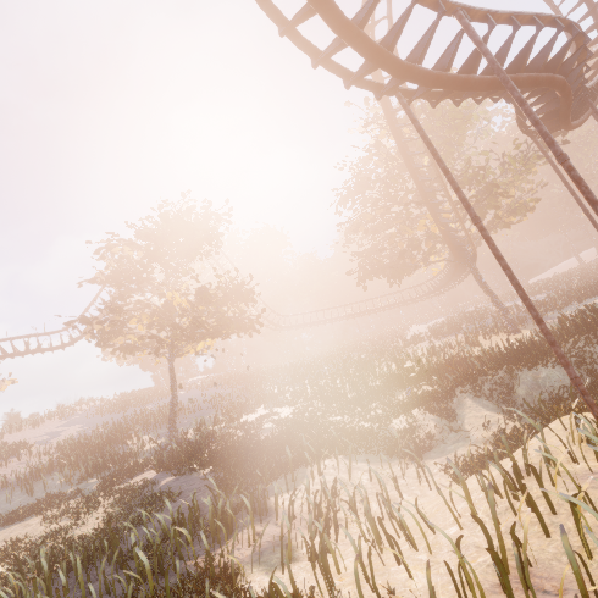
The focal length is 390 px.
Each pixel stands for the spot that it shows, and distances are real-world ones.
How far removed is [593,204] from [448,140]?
24.3m

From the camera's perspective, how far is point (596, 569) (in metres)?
5.08

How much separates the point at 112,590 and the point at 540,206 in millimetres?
77315

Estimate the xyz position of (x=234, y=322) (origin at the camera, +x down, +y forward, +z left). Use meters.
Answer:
(1.50, 24.98, 4.13)

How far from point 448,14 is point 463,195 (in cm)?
387

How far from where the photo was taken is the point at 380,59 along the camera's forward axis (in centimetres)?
785

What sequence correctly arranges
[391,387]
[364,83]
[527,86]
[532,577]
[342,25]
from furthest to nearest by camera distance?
[391,387]
[527,86]
[364,83]
[342,25]
[532,577]

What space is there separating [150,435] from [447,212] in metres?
27.0

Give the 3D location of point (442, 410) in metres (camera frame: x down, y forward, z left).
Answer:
(4.44, 15.78, -5.70)

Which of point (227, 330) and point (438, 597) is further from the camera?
point (227, 330)

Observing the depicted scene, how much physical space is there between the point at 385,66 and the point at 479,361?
17207 mm

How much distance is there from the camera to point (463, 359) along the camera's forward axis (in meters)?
24.4

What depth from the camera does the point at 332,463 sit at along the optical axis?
14.1 meters

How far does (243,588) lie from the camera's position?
25.1 ft

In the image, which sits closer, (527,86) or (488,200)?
(527,86)

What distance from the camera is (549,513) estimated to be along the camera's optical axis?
633cm

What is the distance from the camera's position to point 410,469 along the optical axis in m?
12.7

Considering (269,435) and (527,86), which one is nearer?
(527,86)

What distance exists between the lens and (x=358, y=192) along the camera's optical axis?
29.0 meters

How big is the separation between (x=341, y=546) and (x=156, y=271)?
64641 mm

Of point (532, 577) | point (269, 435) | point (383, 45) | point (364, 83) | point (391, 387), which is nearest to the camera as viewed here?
point (532, 577)

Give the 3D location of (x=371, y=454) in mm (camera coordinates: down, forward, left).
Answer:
(5563, 14204, -2586)

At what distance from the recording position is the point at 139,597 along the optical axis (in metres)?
8.25
